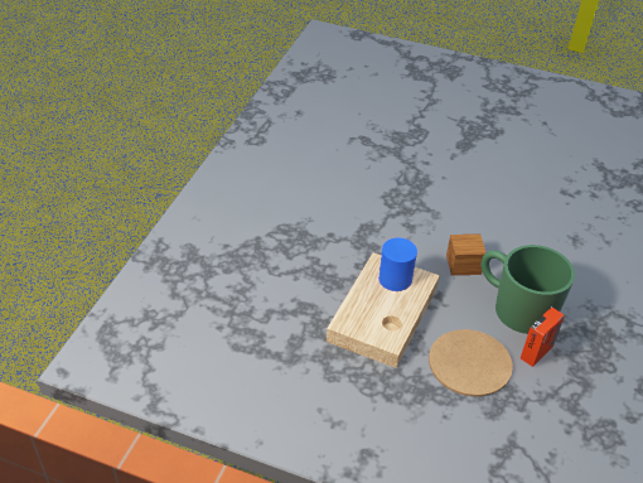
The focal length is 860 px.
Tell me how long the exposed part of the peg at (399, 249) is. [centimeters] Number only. 5.1
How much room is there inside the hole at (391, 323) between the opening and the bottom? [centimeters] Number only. 1.4
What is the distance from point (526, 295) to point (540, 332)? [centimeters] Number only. 5.0
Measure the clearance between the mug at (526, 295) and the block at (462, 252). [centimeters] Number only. 1.2
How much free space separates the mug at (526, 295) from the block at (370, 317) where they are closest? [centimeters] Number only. 5.3
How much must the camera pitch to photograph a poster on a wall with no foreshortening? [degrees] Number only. 44
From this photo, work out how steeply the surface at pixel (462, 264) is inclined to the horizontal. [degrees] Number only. 90
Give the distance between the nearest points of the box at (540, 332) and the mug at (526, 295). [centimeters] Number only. 0.5
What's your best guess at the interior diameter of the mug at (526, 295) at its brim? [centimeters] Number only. 7.3
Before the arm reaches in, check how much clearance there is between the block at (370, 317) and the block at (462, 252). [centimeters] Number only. 3.1
